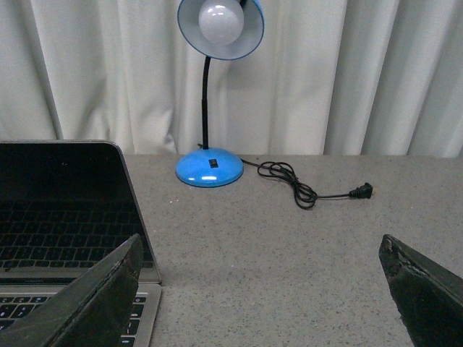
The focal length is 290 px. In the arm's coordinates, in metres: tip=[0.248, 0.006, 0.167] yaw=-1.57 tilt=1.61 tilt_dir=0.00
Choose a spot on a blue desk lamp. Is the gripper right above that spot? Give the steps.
Blue desk lamp: at (224, 29)
Where the gripper would land: below the image
Error right in the image: about -0.016 m
Error up in the image: about 0.325 m
Image right, in the arm's axes = (cos(yaw), sin(yaw)) = (cos(-1.57), sin(-1.57)) = (0.001, -1.000)
Image up, in the arm's axes = (-sin(yaw), cos(yaw)) = (1.000, 0.001)
Move = error right * image right + error up * image up = -0.016 * (0.001, -1.000) + 0.325 * (1.000, 0.001) = (0.325, 0.016) m
New position = tip + move = (0.248, 0.006) + (0.325, 0.016) = (0.573, 0.022) m
Distance to move = sqrt(0.325^2 + 0.016^2) = 0.325 m
Lined up (within 0.02 m)? 0.325 >= 0.02, so no
